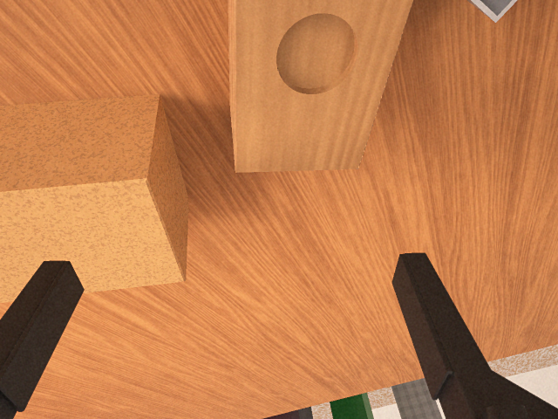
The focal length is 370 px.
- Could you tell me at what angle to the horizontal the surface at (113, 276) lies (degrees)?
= 0
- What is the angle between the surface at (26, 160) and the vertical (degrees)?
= 0
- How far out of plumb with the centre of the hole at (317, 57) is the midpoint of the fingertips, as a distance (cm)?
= 4
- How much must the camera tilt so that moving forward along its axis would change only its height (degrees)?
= 49
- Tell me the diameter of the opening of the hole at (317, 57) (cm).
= 3
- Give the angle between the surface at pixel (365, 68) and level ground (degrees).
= 0
